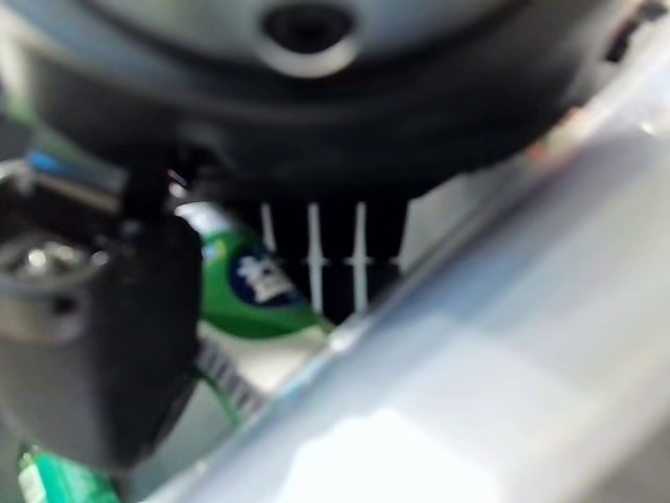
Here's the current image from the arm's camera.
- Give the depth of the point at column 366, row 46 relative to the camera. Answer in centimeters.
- roughly 4.0 cm
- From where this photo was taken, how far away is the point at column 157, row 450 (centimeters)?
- roughly 6.8 cm
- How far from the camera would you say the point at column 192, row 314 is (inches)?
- roughly 2.5 in
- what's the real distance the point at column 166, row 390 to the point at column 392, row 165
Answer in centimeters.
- roughly 6.2 cm
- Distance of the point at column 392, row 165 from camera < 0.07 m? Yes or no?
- yes
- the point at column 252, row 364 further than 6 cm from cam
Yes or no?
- yes
